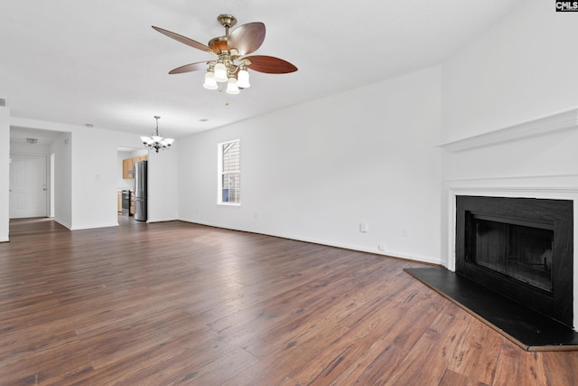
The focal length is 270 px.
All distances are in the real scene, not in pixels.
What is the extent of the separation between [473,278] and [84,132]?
8306mm

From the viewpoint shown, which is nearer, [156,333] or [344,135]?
[156,333]

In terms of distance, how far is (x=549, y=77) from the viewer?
2.10 m

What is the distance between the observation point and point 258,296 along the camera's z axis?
2494mm

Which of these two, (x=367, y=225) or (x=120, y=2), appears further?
(x=367, y=225)

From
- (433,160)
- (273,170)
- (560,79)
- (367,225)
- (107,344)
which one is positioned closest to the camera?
(107,344)

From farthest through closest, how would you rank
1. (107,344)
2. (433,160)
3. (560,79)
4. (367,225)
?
(367,225) > (433,160) > (560,79) > (107,344)

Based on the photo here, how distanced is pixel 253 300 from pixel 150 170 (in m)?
6.78

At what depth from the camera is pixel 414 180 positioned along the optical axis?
367 centimetres

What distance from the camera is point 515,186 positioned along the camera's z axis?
2375mm

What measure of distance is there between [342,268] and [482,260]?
1467 mm

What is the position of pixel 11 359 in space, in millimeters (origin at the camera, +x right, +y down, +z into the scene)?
(-1583, 947, 1558)

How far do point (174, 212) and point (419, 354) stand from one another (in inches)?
317

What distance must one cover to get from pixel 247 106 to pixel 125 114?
2.60m

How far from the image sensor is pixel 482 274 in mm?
2730

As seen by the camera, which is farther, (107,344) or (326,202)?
(326,202)

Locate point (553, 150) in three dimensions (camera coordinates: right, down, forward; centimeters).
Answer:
(199, -32, 206)

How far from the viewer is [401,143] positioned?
3770 millimetres

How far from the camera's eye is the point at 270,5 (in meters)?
2.31

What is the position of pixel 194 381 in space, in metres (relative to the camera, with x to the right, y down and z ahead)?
(-0.48, 0.96, 1.39)

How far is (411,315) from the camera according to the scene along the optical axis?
213 centimetres

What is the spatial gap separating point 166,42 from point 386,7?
2192 millimetres

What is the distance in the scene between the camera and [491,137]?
2.54 meters
